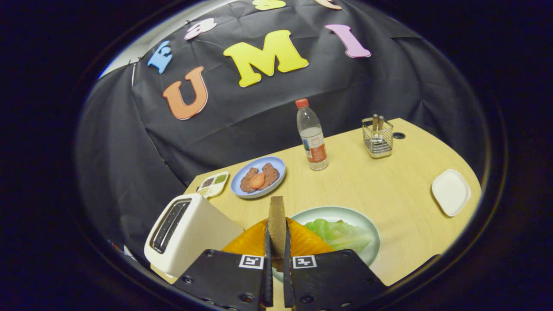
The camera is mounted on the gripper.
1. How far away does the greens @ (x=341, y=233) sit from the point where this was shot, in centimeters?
About 18.4 cm from the camera.
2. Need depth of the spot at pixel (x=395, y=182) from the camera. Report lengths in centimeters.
Roughly 25.3 cm.
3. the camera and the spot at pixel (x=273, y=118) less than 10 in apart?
no
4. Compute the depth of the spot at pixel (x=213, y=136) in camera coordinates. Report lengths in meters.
Estimated at 0.718 m.
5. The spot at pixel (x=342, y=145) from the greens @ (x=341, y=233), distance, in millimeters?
Approximately 410 mm.
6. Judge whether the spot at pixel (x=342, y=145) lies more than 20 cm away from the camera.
yes
